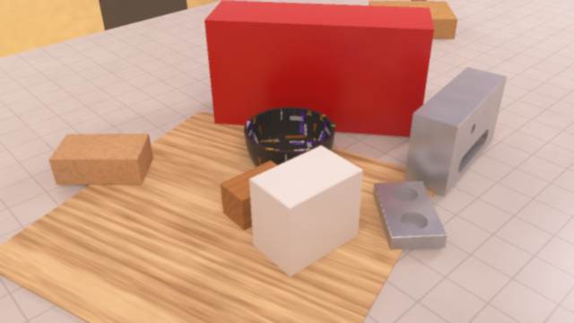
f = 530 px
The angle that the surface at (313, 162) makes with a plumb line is 90 deg.
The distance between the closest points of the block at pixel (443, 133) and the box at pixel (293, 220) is 0.08 m.
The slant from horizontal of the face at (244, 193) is 1 deg.
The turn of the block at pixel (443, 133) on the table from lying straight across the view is 53 deg.
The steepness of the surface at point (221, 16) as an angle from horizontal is 1 deg.
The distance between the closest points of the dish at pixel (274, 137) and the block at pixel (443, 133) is 0.07 m.
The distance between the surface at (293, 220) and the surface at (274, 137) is 0.19 m.
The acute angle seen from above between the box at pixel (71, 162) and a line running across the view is 1 deg.
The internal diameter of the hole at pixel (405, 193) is 0.02 m.
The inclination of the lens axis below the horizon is 33 deg.
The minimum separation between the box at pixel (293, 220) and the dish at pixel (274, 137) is 0.04 m.
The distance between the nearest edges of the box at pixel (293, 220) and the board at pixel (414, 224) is 0.02 m.
